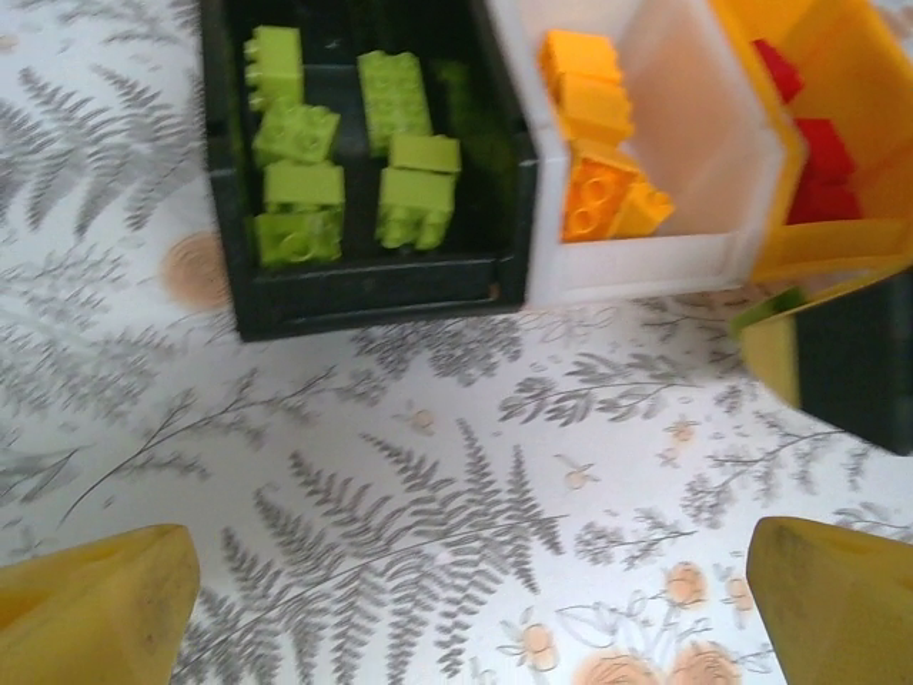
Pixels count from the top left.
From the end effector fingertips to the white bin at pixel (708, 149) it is 25.9 centimeters.
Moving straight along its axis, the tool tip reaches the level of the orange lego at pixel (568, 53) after 27.8 centimeters.
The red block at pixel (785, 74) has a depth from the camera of 34.5 centimeters.
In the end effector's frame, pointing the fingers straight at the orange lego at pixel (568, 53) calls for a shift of 5.7 centimeters right and 8.3 centimeters up.
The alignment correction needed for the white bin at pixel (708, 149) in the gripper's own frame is 12.2 centimeters right and 3.8 centimeters up.
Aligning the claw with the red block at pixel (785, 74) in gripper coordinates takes 20.0 centimeters right and 7.3 centimeters up.
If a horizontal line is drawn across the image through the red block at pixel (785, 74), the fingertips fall below it.
